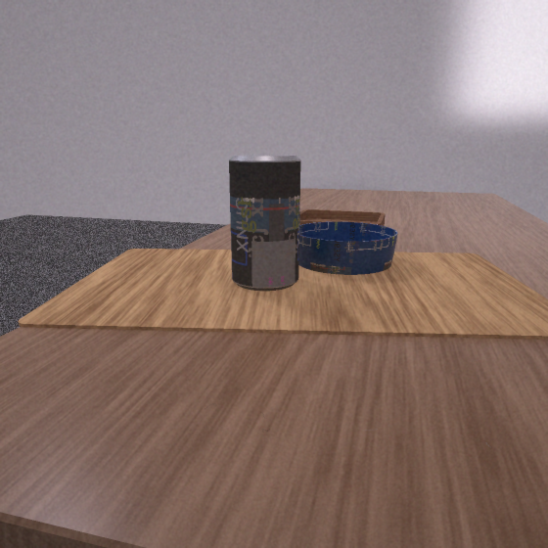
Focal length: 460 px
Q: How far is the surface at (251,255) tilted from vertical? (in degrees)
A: 0°
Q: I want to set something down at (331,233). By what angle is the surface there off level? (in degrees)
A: 84°
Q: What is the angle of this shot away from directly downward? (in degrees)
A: 74°
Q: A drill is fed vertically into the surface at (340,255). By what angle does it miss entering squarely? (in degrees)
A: 83°
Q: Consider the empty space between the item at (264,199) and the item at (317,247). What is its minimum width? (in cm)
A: 2.7 cm
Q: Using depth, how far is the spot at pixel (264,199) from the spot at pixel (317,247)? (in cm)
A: 10.3 cm
